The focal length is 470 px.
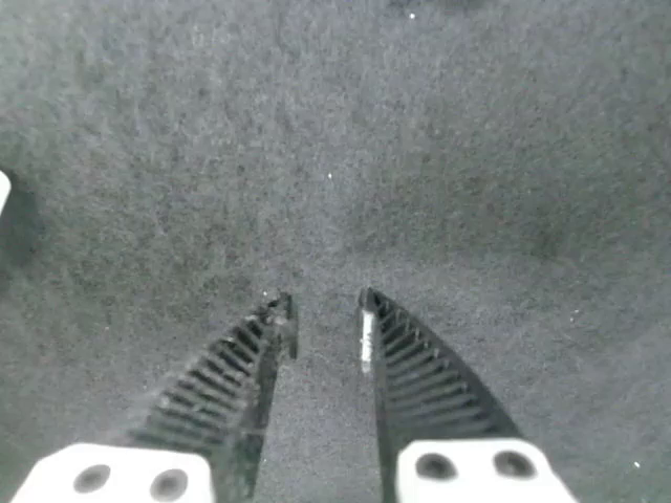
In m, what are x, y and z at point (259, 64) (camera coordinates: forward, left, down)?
(0.115, 0.021, -0.045)

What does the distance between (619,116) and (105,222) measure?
0.140m

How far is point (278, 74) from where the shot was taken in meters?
0.116

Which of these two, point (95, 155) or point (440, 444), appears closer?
point (440, 444)

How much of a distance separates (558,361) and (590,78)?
0.086m

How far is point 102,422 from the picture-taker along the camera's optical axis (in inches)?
6.89

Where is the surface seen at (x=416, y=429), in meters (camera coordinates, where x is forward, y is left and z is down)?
(0.086, -0.013, 0.032)

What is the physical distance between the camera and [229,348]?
0.350 ft

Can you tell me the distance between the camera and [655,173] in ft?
0.403

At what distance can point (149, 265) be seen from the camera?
0.143 meters

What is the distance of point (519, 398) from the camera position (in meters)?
0.161

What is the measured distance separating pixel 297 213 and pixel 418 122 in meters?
0.041

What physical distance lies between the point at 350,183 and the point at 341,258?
0.023 m

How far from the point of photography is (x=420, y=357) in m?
0.105

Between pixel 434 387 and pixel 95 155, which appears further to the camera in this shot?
pixel 95 155

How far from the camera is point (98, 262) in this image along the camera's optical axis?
0.143m

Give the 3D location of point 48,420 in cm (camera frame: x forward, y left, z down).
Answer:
(17.6, 11.0, 6.3)

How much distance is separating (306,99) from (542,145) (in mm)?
61

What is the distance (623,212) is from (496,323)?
47 mm

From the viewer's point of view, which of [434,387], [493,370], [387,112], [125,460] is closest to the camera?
[125,460]

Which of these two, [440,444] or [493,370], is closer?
[440,444]

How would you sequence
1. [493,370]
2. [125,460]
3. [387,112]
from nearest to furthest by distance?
[125,460]
[387,112]
[493,370]

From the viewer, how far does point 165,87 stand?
4.66 inches
